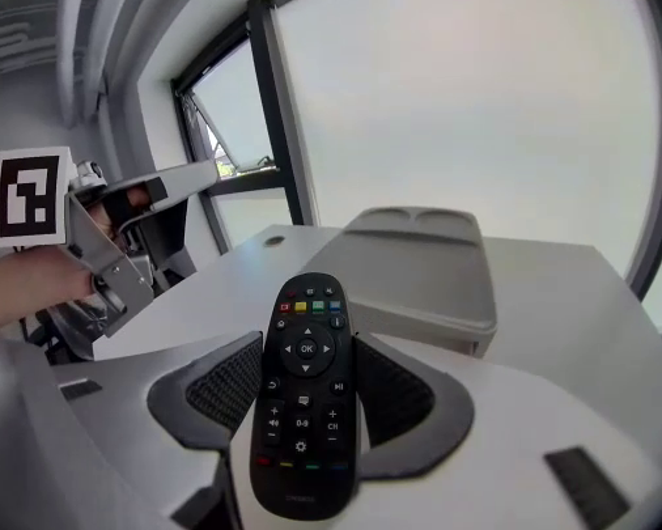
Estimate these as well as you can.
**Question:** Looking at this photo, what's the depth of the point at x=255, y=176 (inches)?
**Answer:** 36.3 inches

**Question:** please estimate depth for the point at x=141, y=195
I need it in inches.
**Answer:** 4.0 inches

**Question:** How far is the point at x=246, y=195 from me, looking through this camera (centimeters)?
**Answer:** 111.3 centimeters

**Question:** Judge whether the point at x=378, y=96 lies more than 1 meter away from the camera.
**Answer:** No

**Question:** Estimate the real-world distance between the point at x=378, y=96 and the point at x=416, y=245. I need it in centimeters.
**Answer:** 65.3 centimeters

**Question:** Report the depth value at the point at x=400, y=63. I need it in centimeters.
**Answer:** 45.5 centimeters

